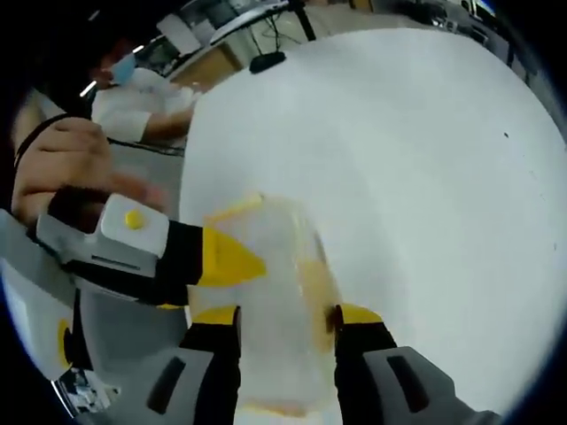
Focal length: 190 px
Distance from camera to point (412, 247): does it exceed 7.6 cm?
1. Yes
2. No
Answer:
1
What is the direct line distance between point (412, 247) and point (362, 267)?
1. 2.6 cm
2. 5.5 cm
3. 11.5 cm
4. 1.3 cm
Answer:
2
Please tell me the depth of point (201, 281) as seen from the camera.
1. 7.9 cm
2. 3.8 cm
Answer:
1
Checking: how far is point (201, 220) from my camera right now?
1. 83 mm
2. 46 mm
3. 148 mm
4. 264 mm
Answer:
4
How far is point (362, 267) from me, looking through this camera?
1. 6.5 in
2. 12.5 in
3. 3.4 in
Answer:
1
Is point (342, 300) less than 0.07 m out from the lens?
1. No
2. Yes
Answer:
1
